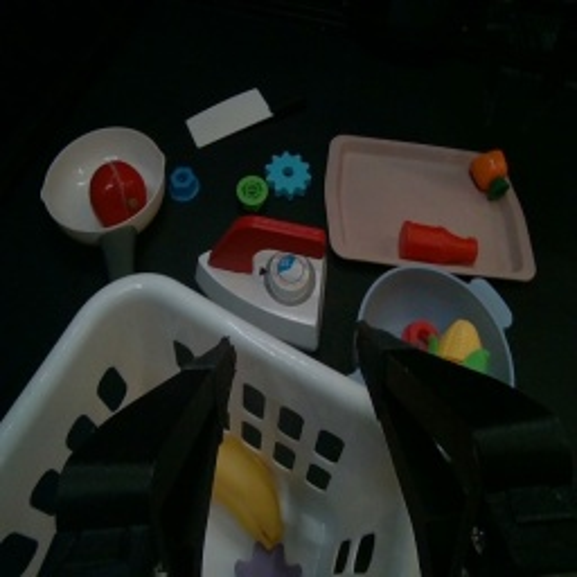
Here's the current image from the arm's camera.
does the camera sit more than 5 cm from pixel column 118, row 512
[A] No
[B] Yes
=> B
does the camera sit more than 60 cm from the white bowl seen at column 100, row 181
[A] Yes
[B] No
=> B
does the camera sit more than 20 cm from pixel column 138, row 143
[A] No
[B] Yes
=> B
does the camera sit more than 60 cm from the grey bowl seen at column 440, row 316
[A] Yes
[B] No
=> B
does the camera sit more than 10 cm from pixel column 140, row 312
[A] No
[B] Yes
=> B
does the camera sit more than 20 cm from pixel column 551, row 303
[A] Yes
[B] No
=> A
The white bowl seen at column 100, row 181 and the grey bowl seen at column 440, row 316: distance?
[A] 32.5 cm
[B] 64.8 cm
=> A
